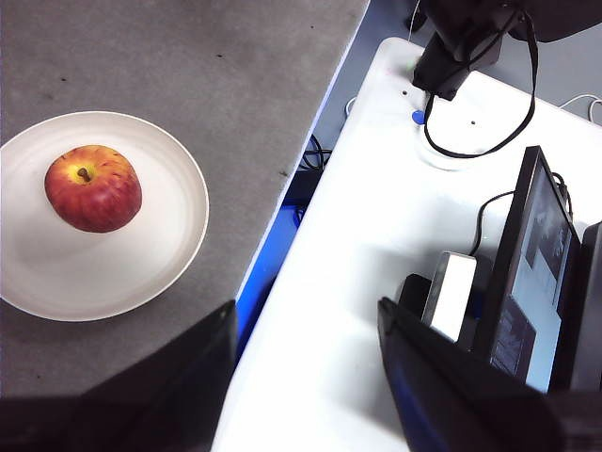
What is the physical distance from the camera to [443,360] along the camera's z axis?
0.298 ft

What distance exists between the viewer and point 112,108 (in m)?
0.45

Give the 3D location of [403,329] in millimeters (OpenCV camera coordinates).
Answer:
(24, 26, 107)

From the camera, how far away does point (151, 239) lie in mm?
402

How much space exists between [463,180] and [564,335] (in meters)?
0.20

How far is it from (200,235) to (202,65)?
0.21 m

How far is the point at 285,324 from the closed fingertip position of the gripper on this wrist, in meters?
0.29

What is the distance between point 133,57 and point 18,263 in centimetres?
24.5

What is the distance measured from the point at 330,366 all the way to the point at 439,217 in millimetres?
209

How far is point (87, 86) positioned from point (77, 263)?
19.3 centimetres

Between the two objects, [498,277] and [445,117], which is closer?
[498,277]

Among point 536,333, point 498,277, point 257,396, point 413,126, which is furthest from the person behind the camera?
point 413,126

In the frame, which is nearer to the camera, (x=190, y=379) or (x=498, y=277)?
(x=190, y=379)

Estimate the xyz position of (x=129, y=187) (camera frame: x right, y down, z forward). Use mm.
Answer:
(-158, -34, 379)

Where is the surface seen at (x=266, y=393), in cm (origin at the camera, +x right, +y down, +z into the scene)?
(-3.7, 15.1, 38.8)

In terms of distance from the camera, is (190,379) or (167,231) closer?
(190,379)

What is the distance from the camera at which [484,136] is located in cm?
53.8

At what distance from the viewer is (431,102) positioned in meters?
0.53

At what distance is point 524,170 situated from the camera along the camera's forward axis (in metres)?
0.36

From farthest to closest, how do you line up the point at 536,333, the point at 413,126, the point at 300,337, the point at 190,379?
the point at 413,126 > the point at 300,337 > the point at 536,333 > the point at 190,379

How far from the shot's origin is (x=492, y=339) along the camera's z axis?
11.71 inches

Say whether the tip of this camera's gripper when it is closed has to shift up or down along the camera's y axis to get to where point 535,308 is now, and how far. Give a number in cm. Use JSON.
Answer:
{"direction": "down", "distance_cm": 4.0}

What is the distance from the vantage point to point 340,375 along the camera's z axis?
408mm

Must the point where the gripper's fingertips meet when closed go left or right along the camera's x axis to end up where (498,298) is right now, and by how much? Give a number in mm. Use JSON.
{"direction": "right", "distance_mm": 139}

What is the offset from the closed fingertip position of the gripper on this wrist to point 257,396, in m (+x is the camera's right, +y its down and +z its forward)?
(-0.045, 0.126, 0.253)

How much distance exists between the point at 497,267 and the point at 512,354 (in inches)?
2.51

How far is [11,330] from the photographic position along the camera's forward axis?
0.36 metres
